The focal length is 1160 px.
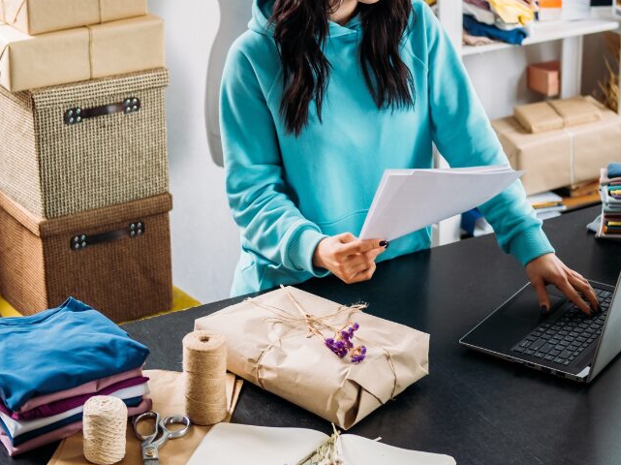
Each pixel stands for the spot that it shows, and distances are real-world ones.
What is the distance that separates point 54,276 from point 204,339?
1244 mm

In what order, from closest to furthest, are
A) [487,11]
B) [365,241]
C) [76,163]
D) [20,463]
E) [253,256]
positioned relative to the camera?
[20,463] → [365,241] → [253,256] → [76,163] → [487,11]

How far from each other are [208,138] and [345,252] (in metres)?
1.40

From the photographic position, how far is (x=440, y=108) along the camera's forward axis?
7.43 feet

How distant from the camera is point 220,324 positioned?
180cm

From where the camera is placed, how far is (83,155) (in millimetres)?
2738

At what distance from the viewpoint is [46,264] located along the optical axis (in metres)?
2.77

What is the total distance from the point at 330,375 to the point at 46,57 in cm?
129

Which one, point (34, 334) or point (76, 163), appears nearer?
point (34, 334)

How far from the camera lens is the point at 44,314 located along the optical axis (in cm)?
180

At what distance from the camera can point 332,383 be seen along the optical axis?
5.37 feet

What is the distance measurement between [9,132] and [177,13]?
70cm

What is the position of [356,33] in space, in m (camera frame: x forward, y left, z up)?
(2.19, -0.09, 0.38)

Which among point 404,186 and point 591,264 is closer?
point 404,186

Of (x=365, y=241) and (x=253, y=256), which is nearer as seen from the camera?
(x=365, y=241)

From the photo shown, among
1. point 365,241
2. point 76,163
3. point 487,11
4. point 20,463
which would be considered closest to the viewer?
point 20,463

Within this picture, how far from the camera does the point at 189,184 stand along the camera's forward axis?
11.2ft

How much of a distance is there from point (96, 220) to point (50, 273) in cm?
17

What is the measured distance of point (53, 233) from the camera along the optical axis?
2.75 m

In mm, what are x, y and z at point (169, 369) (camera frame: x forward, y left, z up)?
(1803, 219, -211)

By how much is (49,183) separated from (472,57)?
164 cm

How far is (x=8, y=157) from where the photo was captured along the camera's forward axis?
9.22 ft

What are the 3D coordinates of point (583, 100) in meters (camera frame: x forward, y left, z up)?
(3.84, -0.91, 0.44)
